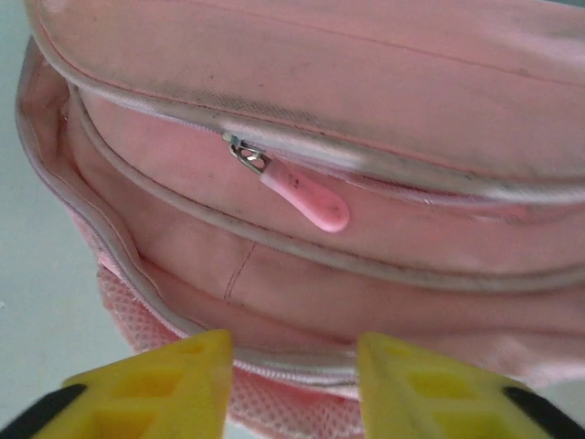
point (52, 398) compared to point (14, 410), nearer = point (52, 398)
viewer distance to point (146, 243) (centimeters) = 15.0
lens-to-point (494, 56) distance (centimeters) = 10.0
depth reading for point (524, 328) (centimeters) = 10.6
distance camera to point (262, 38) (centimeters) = 11.3
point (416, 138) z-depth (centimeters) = 9.5
